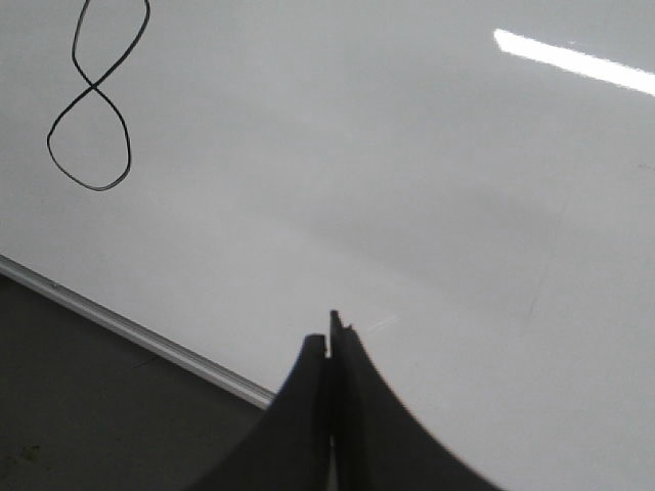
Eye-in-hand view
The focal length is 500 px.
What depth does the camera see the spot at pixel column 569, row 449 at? 32.2 cm
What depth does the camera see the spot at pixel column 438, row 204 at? 30.6 cm
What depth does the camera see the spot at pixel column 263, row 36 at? 31.5 cm
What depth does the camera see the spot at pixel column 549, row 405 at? 31.9 cm
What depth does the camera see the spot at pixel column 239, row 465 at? 6.6 cm
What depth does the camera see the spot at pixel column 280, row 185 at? 34.1 cm
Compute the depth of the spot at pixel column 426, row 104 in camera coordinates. 29.1 cm
